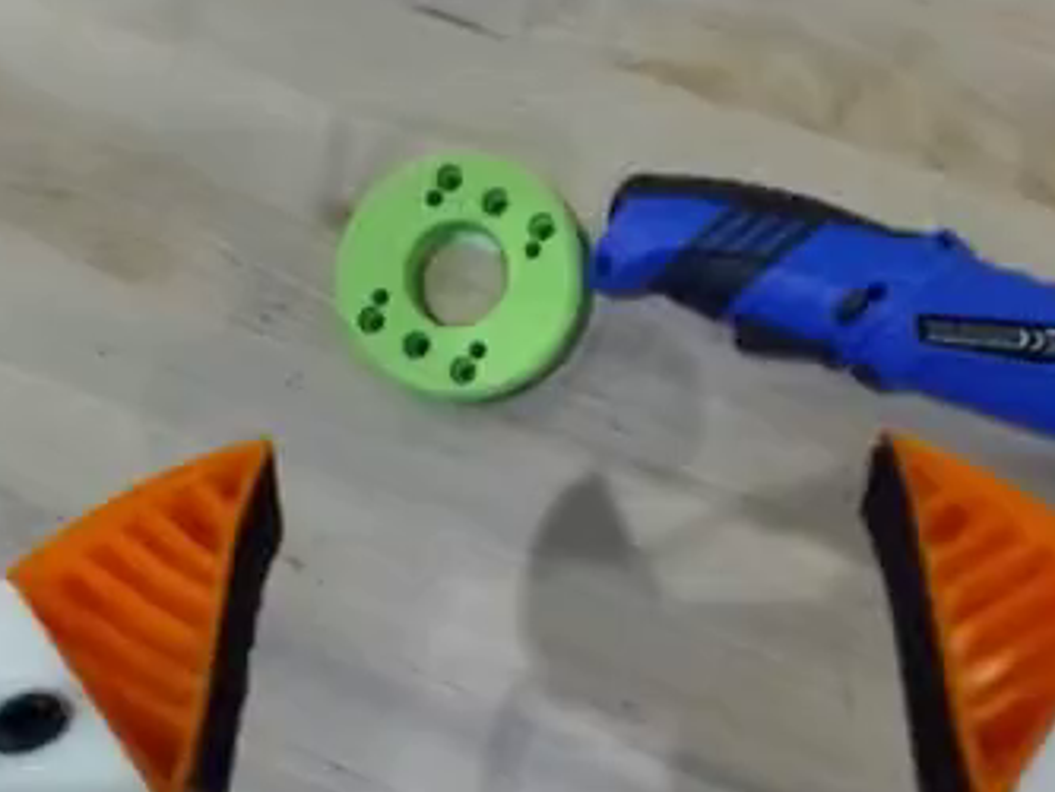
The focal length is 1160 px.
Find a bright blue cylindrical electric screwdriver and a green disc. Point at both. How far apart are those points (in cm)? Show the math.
Bright blue cylindrical electric screwdriver: at (850, 296), depth ≈ 36.6 cm
Green disc: at (451, 194), depth ≈ 40.9 cm
Difference across the image ≈ 13.6 cm
Depth difference = 40.9 − 36.6 = 4.3 cm
Straight-line distance = √(difference across the image² + depth difference²) = √(13.6² + 4.3²) = 14.3 cm
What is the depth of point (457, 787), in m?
0.413
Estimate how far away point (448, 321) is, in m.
0.426
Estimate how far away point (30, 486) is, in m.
0.447
